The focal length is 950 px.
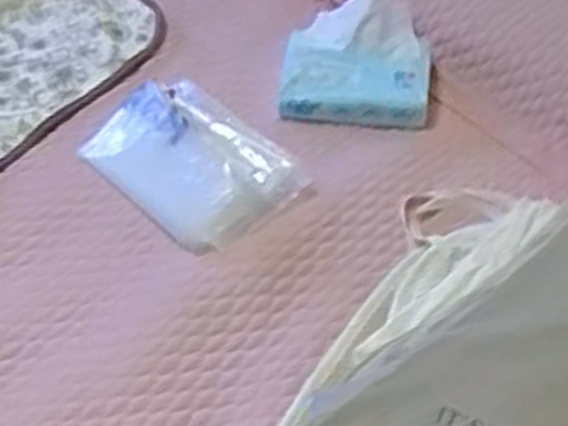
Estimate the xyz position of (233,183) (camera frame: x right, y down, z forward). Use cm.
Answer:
(-4.1, -2.4, 75.6)

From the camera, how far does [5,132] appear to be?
2.799 ft

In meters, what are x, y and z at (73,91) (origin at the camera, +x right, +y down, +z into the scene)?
(-0.202, -0.116, 0.904)

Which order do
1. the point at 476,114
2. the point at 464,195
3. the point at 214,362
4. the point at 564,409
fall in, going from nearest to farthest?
the point at 564,409
the point at 214,362
the point at 464,195
the point at 476,114

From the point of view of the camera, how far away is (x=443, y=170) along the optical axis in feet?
2.73

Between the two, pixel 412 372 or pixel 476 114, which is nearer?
pixel 412 372

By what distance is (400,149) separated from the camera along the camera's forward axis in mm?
852

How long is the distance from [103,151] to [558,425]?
463mm

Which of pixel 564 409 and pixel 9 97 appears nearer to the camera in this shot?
pixel 564 409

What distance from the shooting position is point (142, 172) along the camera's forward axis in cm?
80.1

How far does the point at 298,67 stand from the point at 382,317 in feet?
0.97

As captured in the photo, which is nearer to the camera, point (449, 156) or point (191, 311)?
point (191, 311)

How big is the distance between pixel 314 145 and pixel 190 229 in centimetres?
16.0

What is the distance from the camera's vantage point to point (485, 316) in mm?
591

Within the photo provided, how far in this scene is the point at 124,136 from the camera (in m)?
0.82

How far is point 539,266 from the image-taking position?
0.60 m

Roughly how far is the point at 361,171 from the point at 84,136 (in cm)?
24.9

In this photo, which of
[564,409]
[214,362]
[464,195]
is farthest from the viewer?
[464,195]

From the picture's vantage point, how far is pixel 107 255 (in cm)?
76.5

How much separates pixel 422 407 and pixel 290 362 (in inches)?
6.36

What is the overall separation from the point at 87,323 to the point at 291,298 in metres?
0.16

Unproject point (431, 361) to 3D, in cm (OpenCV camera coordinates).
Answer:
(8.8, 8.9, 56.6)

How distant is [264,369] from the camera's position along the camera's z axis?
27.06 inches
